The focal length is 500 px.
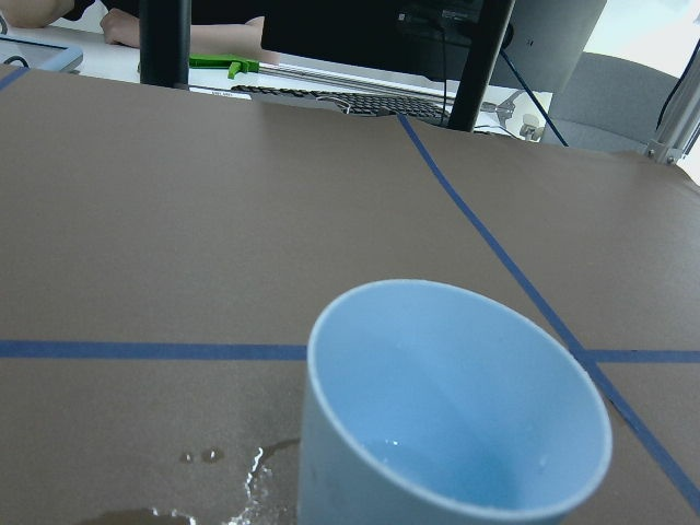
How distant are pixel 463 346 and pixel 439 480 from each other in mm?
51

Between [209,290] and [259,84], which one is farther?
[259,84]

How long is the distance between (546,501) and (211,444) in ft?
0.392

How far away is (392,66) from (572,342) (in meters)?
0.521

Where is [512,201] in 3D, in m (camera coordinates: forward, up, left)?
(0.463, 0.054, -0.149)

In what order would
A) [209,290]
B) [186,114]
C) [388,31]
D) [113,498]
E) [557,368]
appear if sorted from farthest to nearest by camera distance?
[388,31] → [186,114] → [209,290] → [113,498] → [557,368]

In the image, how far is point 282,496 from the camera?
0.587ft

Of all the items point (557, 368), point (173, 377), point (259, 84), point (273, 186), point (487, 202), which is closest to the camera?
point (557, 368)

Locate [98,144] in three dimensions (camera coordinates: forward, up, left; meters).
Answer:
(0.386, 0.089, 0.192)

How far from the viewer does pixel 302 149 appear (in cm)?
46.2

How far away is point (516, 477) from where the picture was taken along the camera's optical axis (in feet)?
0.491

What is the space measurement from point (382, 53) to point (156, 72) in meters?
0.326

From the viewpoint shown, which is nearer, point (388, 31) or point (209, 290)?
point (209, 290)

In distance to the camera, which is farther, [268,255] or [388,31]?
[388,31]

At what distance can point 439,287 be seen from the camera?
15.7 centimetres

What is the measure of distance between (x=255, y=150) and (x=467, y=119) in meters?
0.356

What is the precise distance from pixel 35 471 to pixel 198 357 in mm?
74

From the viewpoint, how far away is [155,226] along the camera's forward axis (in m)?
0.305

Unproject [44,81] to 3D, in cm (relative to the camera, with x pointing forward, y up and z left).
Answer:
(47.5, 17.0, 28.9)

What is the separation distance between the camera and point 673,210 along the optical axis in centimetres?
53.8

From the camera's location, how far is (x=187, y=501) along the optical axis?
0.558ft

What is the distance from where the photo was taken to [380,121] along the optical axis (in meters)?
0.583

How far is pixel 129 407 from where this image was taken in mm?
196
